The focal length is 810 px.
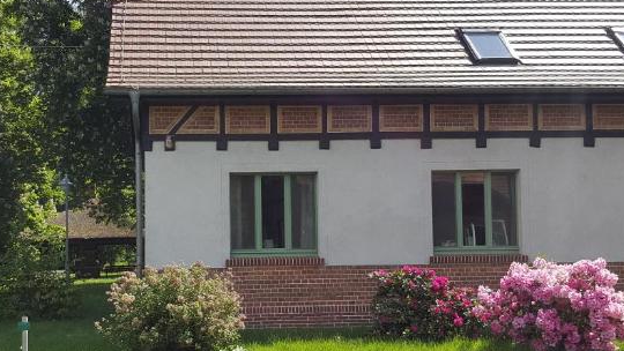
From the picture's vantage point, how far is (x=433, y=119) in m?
13.3

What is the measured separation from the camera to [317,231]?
13020 millimetres

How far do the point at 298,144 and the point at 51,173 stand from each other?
655 inches

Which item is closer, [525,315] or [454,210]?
[525,315]

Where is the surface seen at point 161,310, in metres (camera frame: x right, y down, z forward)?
(-1.93, 1.72, 10.19)

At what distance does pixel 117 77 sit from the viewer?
41.0 ft

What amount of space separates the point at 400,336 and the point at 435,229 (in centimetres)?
238

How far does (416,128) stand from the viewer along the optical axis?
13.3 metres

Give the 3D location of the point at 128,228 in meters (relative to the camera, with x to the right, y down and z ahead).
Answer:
(-8.60, 2.46, 37.53)

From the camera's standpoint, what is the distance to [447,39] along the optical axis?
47.7 ft

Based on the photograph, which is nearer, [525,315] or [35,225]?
[525,315]

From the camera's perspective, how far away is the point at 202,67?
13031 mm

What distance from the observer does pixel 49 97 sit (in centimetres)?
2207

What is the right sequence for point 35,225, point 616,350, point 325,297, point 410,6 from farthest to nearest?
1. point 35,225
2. point 410,6
3. point 325,297
4. point 616,350

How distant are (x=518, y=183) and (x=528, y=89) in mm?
1529

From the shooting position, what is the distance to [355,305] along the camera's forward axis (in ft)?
42.1

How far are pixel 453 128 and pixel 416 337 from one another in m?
3.64

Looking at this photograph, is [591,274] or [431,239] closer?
[591,274]

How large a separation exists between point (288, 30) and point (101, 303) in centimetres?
825

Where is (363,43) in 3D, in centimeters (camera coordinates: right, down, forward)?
(87, -227, 1427)

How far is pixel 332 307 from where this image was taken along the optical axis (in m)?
12.8

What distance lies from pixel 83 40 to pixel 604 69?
45.2 feet

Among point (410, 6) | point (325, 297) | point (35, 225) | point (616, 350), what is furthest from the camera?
point (35, 225)
